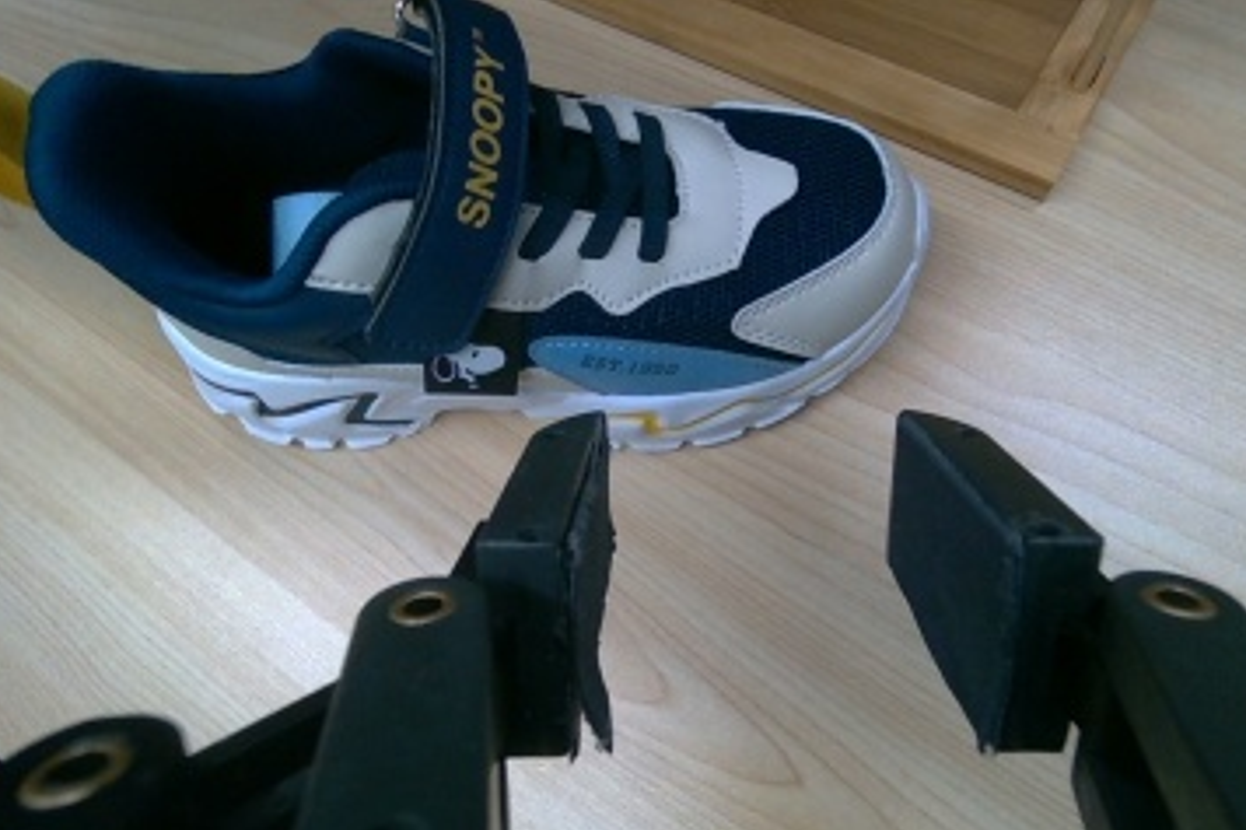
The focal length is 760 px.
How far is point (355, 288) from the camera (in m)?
0.162
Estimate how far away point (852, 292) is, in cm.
19.5
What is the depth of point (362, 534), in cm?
22.9
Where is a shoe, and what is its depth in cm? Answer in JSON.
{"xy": [418, 236], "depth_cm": 15.4}
